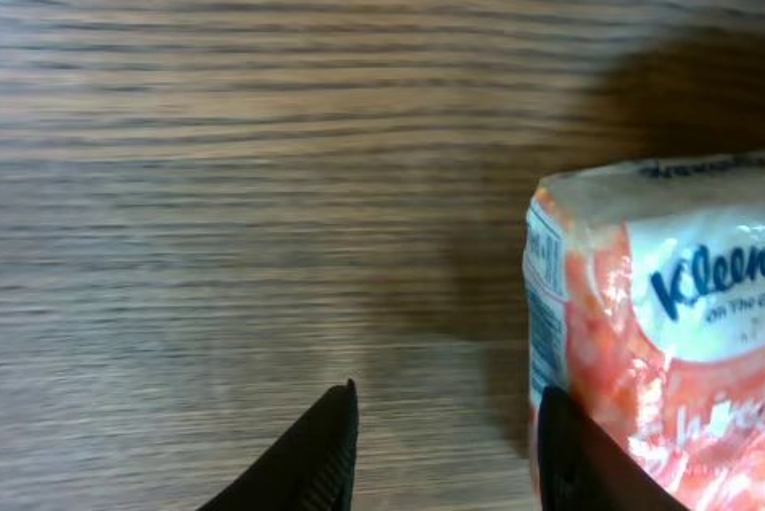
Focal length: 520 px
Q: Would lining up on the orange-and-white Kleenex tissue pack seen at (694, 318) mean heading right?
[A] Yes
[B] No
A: [A]
